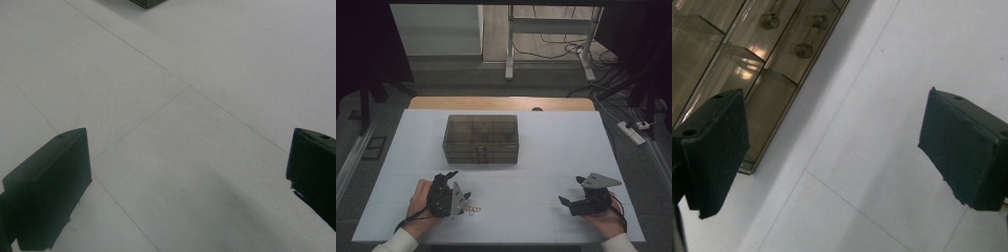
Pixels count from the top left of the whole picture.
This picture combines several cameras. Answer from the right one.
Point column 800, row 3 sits 17.5 centimeters from the camera.
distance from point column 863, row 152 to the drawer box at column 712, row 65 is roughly 10.7 centimeters
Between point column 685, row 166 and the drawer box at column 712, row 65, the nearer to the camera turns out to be point column 685, row 166.
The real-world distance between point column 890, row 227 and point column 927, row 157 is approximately 3.9 centimeters.
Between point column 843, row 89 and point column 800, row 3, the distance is 6.8 centimeters.
